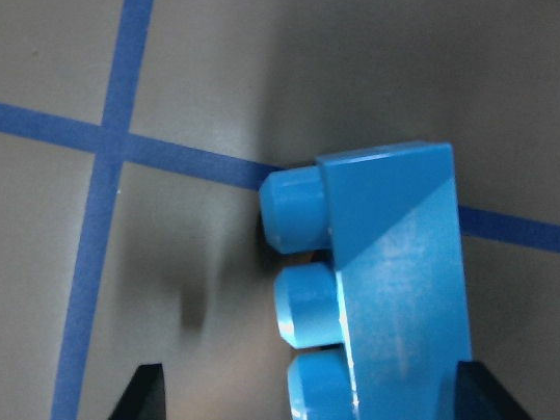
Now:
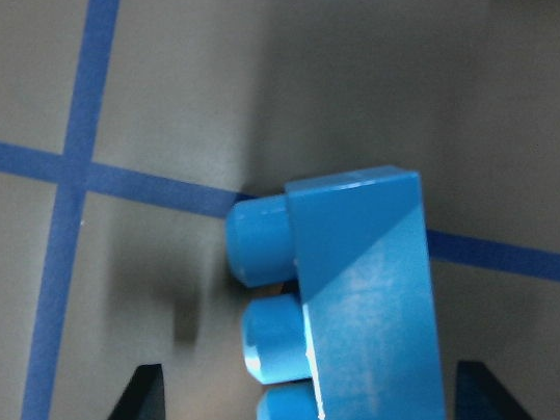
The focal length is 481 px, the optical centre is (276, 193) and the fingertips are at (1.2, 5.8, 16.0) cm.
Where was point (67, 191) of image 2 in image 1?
[104, 161]
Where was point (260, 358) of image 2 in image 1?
[294, 322]
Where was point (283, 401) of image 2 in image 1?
[314, 366]
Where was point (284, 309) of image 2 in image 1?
[316, 275]
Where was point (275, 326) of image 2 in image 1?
[308, 292]
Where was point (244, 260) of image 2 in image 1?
[280, 227]
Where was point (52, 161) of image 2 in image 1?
[91, 131]
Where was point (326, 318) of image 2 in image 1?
[359, 284]
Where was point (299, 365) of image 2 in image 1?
[331, 330]
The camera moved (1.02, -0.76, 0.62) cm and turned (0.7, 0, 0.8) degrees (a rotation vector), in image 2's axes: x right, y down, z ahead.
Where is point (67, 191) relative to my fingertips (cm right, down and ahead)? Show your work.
Match in image 1: (104, 161)
Lens distortion: small
Corrected for the turn = (104, 161) rotated by (-0.7, 0, -0.8) degrees = (104, 169)
Shift in x = 104 - 67 = 37 px
Pixels from centre = 104 - 276 = -172 px
Depth = (focal length * move right - pixels from centre * move ahead) / shift = (481 * 1.02 - (-172) * 0.62) / 37 = (490.62 - (-106.64)) / 37 = 597.26 / 37 = 16.1 cm
Right of the camera = (x - centre x) * depth / focal length = (67 - 276) * 16.1 / 481 = -7.0 cm
Down from the camera = (y - centre y) * depth / focal length = (191 - 193) * 16.1 / 481 = -0.1 cm
Offset = (right, down, depth) - fingertips = (-7.0, -0.1, 16.1) - (1.2, 5.8, 16.0) = (-8.2, -5.9, 0.1) cm
If I closed now, would that point be between the fingertips? no
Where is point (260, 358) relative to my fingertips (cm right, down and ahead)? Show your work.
Match in image 1: (294, 322)
Lens distortion: small
Corrected for the turn = (294, 322) rotated by (-0.7, 0, -0.8) degrees = (296, 328)
Shift in x = 296 - 260 = 36 px
Pixels from centre = 296 - 276 = 20 px
Depth = (focal length * move right - pixels from centre * move ahead) / shift = (481 * 1.02 - 20 * 0.62) / 36 = (490.62 - 12.4) / 36 = 478.22 / 36 = 13.3 cm
Right of the camera = (x - centre x) * depth / focal length = (260 - 276) * 13.3 / 481 = -0.4 cm
Down from the camera = (y - centre y) * depth / focal length = (358 - 193) * 13.3 / 481 = 4.6 cm
Offset = (right, down, depth) - fingertips = (-0.4, 4.6, 13.3) - (1.2, 5.8, 16.0) = (-1.6, -1.2, -2.7) cm
If I closed now, would that point be between the fingertips? maybe
